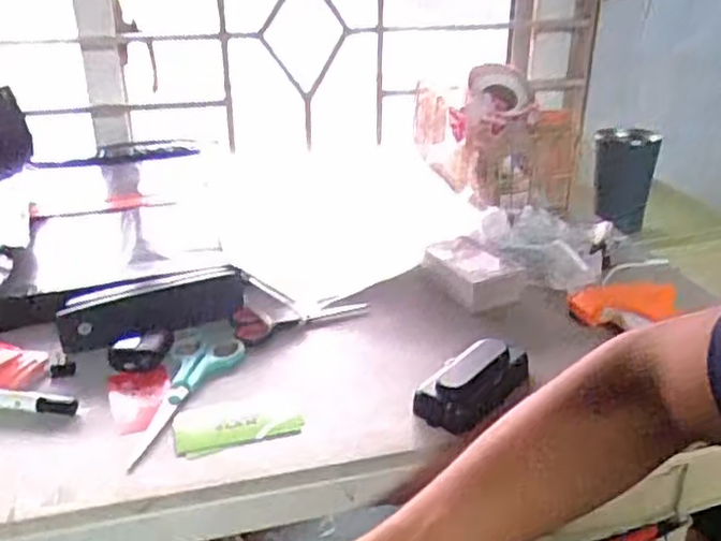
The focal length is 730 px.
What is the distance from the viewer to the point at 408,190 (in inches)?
51.16

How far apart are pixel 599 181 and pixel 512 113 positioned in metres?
0.163

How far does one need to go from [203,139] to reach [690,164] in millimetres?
884

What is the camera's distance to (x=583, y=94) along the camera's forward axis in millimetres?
1219

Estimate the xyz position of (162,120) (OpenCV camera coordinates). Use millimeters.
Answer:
(-289, -219, 1061)

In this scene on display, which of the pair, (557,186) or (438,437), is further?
(557,186)

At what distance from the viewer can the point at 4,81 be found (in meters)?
1.011

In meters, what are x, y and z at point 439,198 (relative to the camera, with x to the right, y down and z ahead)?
(0.146, -0.134, 1.349)

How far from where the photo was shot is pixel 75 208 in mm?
898

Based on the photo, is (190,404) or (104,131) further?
(104,131)

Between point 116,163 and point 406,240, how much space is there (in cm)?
57.9

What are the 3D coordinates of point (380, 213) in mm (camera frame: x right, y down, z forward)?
(36, -104, 1318)

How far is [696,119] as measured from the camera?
1.311 m

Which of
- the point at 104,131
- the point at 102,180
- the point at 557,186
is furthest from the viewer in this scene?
the point at 104,131

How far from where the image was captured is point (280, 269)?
1.333 m

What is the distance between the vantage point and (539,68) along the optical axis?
119.2 cm

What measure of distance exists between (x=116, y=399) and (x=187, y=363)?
0.209 ft

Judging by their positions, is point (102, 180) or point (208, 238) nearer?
point (102, 180)

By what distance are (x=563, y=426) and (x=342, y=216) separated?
0.883 meters

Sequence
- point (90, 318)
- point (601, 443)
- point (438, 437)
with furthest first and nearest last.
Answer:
1. point (90, 318)
2. point (438, 437)
3. point (601, 443)

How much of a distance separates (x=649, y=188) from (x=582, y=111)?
9.14 inches

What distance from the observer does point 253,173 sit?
117.2cm

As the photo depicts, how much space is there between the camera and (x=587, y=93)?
3.980 feet
